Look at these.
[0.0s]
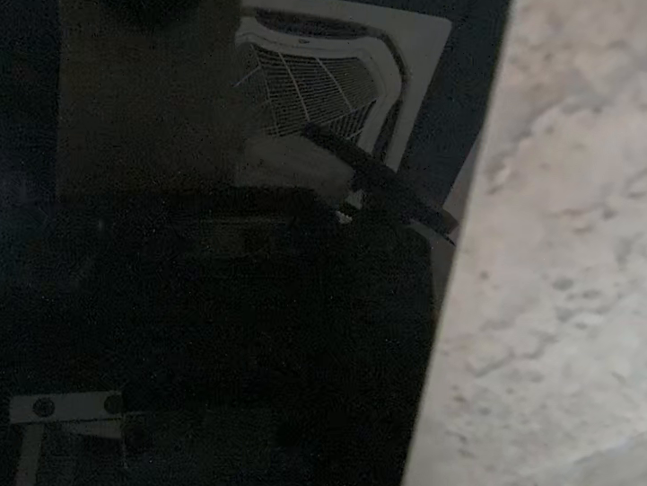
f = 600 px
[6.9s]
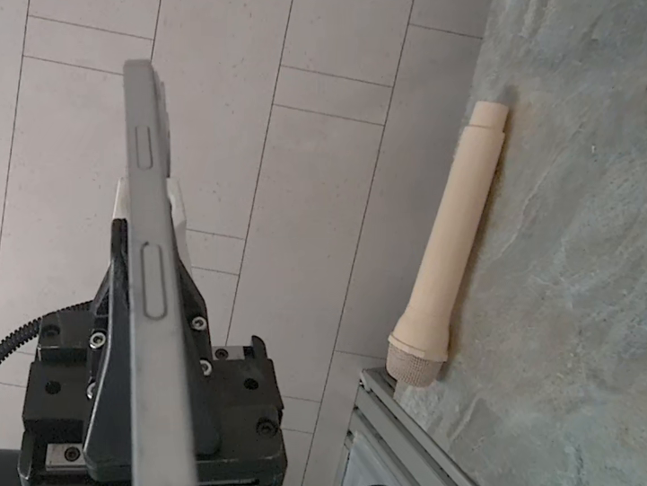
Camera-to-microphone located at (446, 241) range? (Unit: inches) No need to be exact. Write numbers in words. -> Twenty-two inches
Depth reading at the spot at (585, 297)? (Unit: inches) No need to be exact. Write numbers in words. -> Eighteen inches
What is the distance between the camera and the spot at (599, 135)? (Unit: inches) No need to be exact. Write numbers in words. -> Nineteen inches
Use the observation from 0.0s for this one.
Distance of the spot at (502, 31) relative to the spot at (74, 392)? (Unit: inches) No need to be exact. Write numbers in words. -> Three inches
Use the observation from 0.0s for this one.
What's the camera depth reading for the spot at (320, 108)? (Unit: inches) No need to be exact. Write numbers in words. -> Three inches
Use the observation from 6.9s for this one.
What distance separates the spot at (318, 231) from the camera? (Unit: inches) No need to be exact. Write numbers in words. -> Twenty-seven inches
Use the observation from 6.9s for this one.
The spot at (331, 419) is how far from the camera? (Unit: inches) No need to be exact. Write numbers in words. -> Twenty-nine inches
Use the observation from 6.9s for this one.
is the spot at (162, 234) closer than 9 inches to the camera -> Yep
